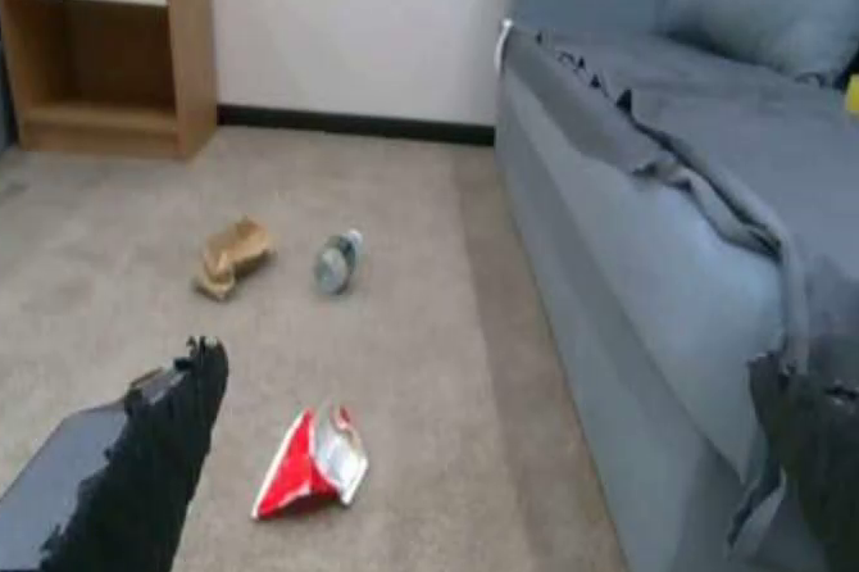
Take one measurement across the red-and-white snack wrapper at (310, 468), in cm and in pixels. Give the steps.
True size ≈ 10.0 cm
Opposite edges: (277, 452), (355, 491)
Size in pixels = √((355 − 277)² + (491 − 452)²) = 87 px
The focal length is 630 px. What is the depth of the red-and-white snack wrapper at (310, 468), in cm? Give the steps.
Distance from the camera = focal length × true size / size in pixels = 630 × 10.0 / 87 = 72.4 cm
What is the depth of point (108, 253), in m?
1.139
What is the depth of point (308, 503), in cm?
71.3
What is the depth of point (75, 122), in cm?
152.0
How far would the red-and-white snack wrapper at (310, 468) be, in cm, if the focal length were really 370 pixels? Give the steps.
Distance from the camera = focal length × true size / size in pixels = 370 × 10.0 / 87 = 42.5 cm
